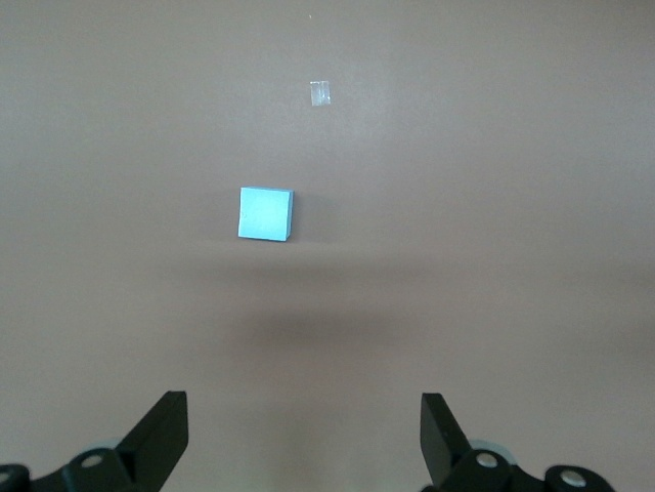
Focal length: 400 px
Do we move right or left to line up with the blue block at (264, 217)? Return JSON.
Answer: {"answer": "left"}
